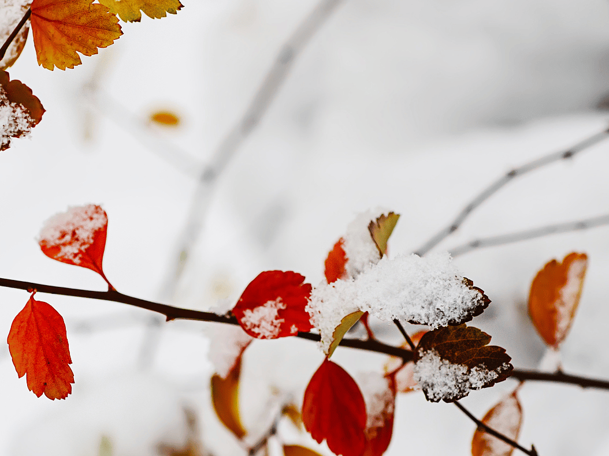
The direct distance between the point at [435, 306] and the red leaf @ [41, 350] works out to 3.4 inches.
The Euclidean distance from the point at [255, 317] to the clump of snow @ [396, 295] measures 1.3 inches.
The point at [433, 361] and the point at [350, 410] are 1.0 inches apart.
